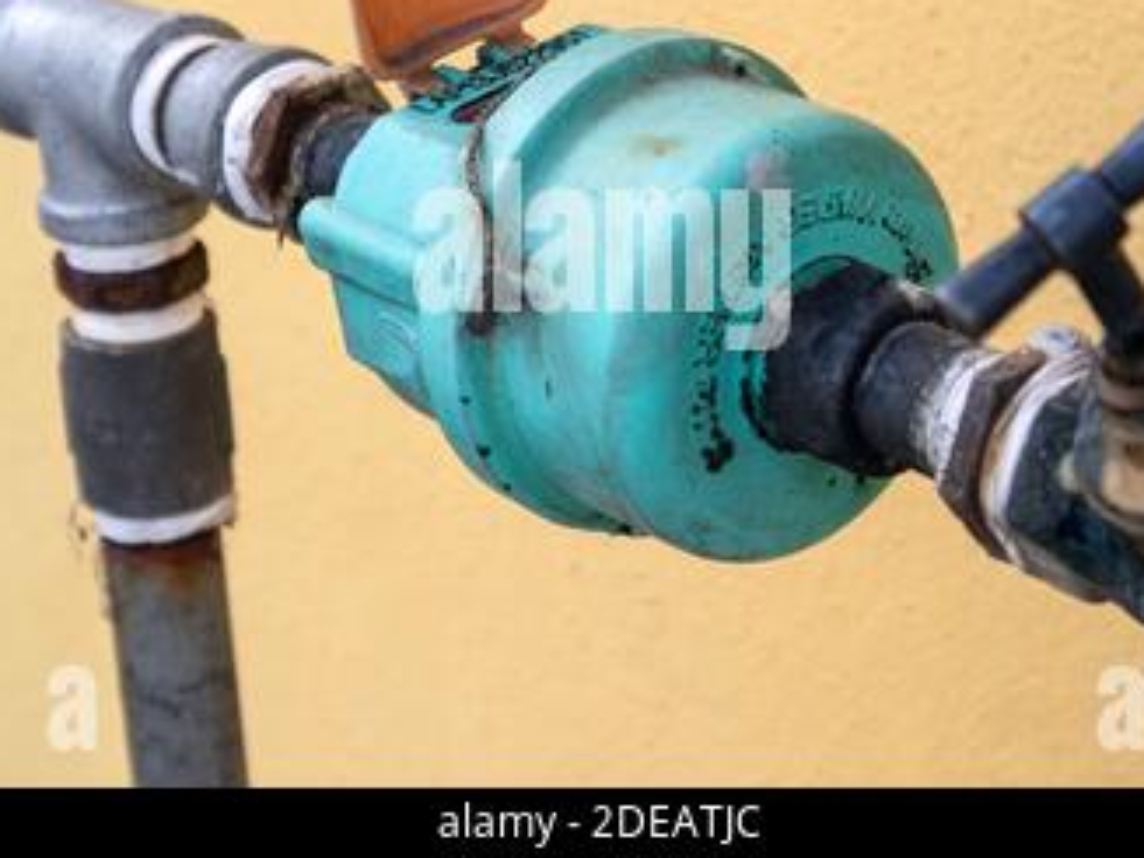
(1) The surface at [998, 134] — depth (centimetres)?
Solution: Maybe 72.8 cm.
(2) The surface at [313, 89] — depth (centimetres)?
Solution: Maybe 59.3 cm.
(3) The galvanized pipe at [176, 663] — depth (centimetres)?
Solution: Maybe 68.2 cm.
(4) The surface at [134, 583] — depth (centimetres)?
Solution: Maybe 67.8 cm.
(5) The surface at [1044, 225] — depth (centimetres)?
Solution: Maybe 45.0 cm.
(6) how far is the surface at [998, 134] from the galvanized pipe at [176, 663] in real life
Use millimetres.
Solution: Straight line: 219 mm.
